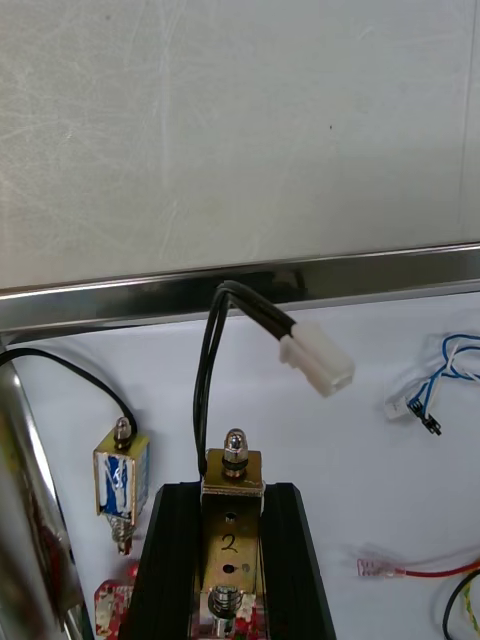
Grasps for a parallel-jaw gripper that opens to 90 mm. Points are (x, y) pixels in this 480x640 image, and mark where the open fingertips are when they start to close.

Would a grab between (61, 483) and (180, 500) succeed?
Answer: Yes

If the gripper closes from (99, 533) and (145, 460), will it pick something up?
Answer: No

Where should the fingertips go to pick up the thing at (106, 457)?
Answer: [[67, 482], [176, 487]]

